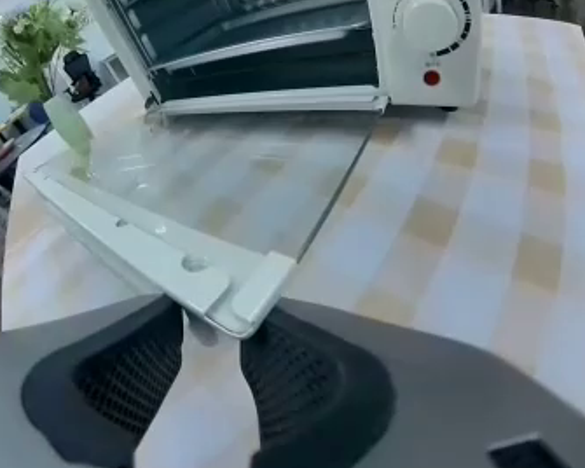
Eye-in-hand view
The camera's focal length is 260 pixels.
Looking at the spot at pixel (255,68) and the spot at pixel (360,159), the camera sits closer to the spot at pixel (360,159).
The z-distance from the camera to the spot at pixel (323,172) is 0.230 m.
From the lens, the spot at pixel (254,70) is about 0.272 m away.
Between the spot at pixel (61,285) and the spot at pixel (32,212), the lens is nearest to the spot at pixel (61,285).
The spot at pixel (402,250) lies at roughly 0.174 m from the camera.
